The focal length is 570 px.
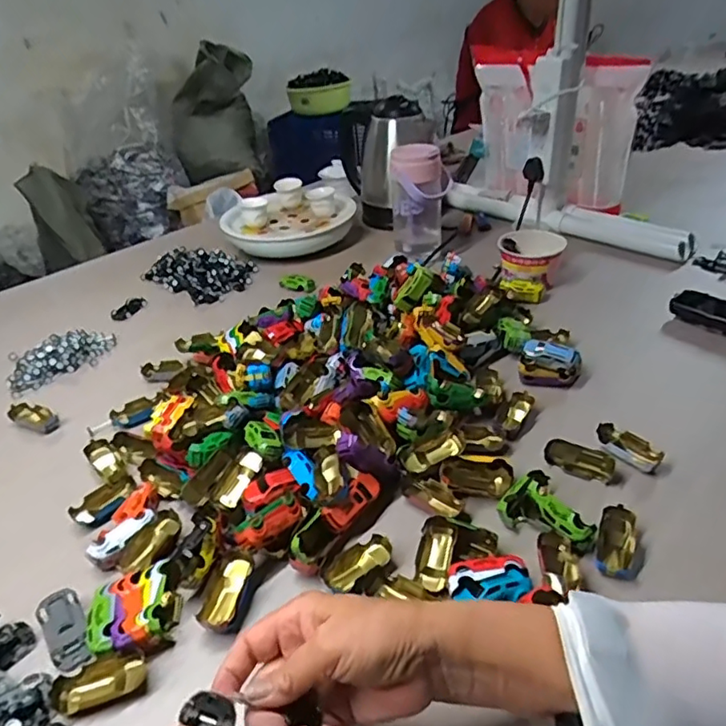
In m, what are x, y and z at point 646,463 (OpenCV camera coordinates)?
(0.271, 0.096, 0.551)

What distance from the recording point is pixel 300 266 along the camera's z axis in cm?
99.6

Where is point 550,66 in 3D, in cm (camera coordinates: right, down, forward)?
(26.5, -41.7, 81.0)

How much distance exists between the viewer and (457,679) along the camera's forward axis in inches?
13.18

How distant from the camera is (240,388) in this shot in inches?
25.77

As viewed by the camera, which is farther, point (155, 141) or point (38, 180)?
point (155, 141)

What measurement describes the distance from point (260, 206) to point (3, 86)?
1697mm

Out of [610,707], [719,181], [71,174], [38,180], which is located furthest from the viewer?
[71,174]

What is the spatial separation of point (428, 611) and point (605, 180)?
0.896 meters

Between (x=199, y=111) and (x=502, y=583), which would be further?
(x=199, y=111)

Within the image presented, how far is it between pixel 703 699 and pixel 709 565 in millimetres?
229

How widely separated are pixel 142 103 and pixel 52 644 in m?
2.356

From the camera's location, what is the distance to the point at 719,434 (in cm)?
67.3

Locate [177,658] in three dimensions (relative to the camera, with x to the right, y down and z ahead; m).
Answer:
(-0.142, 0.227, 0.441)

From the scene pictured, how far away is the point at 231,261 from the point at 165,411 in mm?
402

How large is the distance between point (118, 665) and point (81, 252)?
5.994 feet

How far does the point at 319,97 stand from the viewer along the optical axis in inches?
86.24

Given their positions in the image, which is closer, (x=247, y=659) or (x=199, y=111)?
(x=247, y=659)

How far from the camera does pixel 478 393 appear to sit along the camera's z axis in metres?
0.610

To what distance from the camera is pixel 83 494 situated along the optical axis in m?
0.599

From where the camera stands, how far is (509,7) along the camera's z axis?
1.527 metres

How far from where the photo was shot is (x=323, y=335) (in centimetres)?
74.9

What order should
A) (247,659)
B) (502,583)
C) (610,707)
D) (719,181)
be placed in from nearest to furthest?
(610,707) → (247,659) → (502,583) → (719,181)
